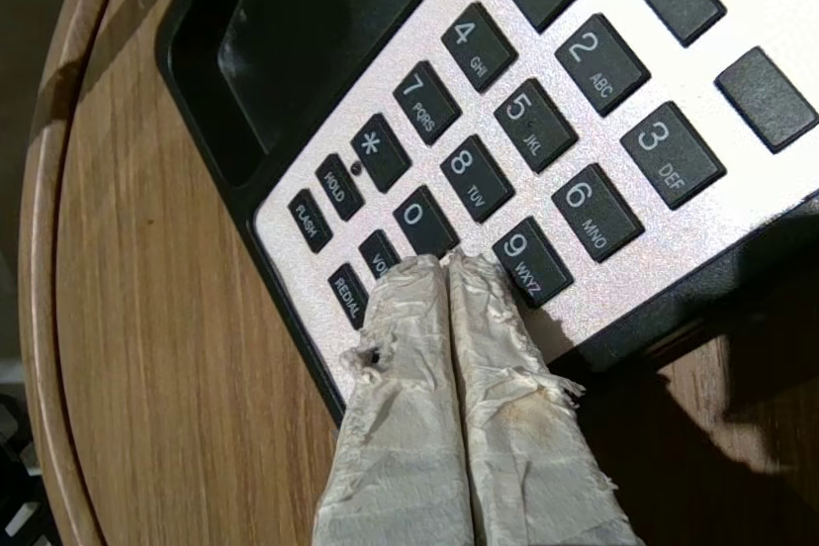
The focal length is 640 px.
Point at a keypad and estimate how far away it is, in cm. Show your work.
Position in the image: (535, 135)
Opposite edges: (512, 141), (557, 109)
Apparent span = √((557 − 512)² + (141 − 109)²) = 55 px
True span ≈ 1.0 cm
Distance = focal length × true span / apparent span = 640 × 1.0 / 55 = 11.6 cm
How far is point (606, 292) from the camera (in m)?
0.115
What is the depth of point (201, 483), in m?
0.233
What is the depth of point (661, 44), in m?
0.105
